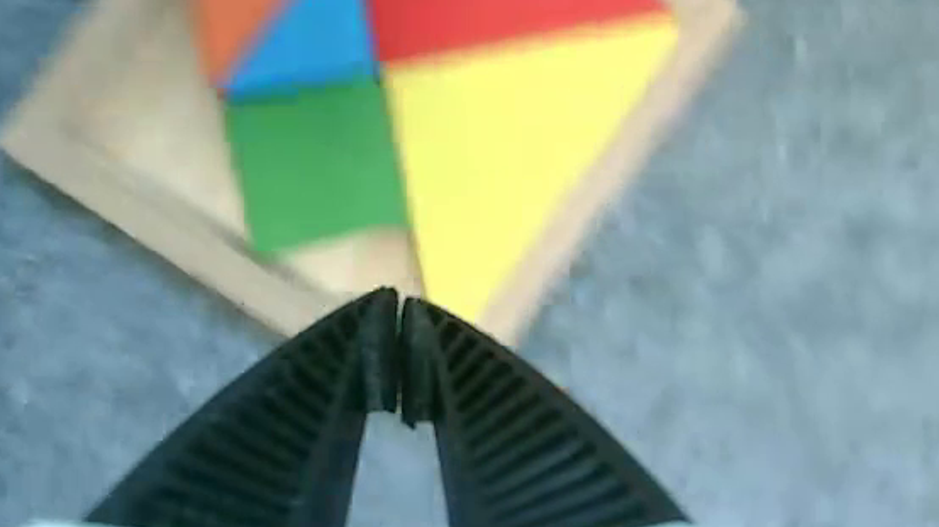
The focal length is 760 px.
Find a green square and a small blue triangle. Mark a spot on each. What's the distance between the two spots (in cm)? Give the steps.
Green square: pixel (317, 165), depth ≈ 17.0 cm
Small blue triangle: pixel (307, 36), depth ≈ 16.9 cm
Offset across the image ≈ 2.9 cm
Depth offset = 17.0 - 16.9 = 0.1 cm
Distance = √(offset across the image² + depth offset²) = √(2.9² + 0.1²) = 2.9 cm
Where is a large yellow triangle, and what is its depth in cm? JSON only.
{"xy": [511, 161], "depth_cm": 17.3}
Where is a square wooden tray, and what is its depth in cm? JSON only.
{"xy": [705, 17], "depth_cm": 17.5}
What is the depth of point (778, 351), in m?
0.186
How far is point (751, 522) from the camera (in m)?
0.188
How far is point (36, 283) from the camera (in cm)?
17.7
